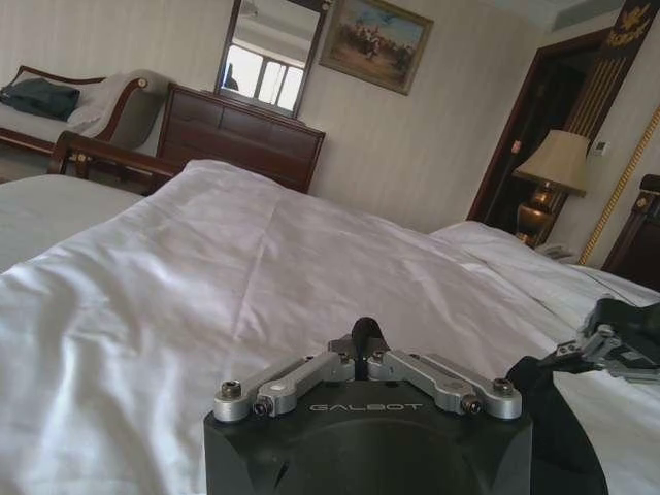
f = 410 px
What's the distance to the shirt at 552,414 from the camera position?
A: 0.4 m
B: 0.7 m
C: 1.2 m
D: 0.2 m
A

Between the spot at 132,110 and the spot at 466,27, which is further from where the shot was taken?
A: the spot at 132,110
B: the spot at 466,27
B

Which has the larger depth value, the spot at 140,387 or the spot at 63,260?
A: the spot at 63,260
B: the spot at 140,387
A

Where along the depth axis is the spot at 55,74, counting from the camera?
A: 3.1 m
B: 1.4 m
C: 2.1 m
D: 4.8 m
A

farther from camera: the spot at 95,442 or the spot at 143,85?
A: the spot at 143,85
B: the spot at 95,442
A

